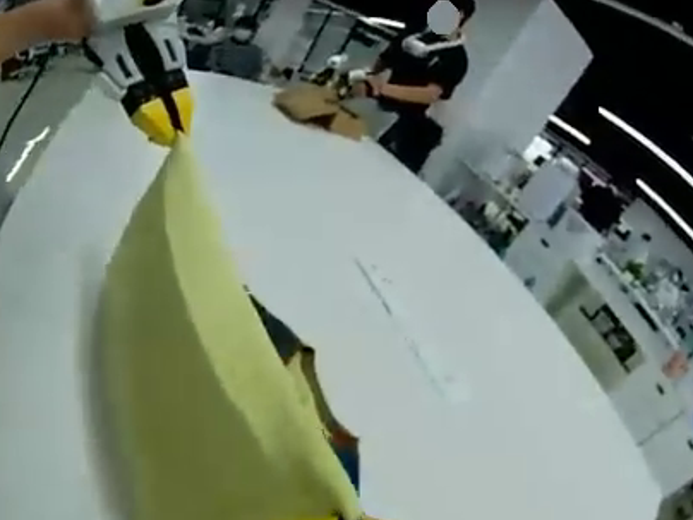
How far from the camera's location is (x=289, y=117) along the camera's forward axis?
4.171ft

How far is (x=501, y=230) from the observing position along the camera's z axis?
2.80 m

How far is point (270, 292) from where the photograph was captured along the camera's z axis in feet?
1.50

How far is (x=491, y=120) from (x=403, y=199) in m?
2.21

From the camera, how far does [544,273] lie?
2115mm

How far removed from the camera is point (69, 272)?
0.34m

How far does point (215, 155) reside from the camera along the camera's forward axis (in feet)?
2.43

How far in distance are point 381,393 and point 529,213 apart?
2.27 meters

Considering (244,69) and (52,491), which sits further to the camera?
(244,69)

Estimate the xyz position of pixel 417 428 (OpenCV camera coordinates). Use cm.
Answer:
(8.2, 18.7, 37.4)

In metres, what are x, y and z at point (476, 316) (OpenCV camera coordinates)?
(0.245, 0.099, 0.652)

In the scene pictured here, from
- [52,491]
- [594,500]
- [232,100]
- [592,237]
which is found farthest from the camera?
[592,237]

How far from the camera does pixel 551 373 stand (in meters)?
0.63

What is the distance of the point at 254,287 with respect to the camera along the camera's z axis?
0.45 m

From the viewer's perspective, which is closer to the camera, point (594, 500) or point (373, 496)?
point (373, 496)

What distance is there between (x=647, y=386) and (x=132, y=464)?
231.1 cm

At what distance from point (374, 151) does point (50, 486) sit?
133.3 cm

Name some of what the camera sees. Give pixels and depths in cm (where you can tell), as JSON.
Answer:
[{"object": "cardboard box", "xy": [316, 102], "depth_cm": 133.4}, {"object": "yellow cloth", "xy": [198, 405]}]
